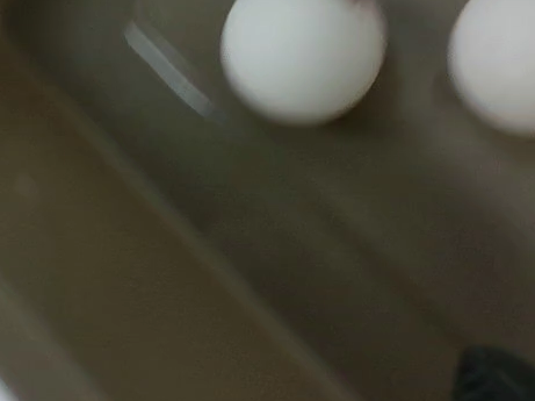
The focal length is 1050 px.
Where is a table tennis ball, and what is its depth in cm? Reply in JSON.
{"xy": [305, 30], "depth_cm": 25.3}
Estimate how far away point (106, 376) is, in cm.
20.2
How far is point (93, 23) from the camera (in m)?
0.312
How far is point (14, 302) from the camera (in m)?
0.202
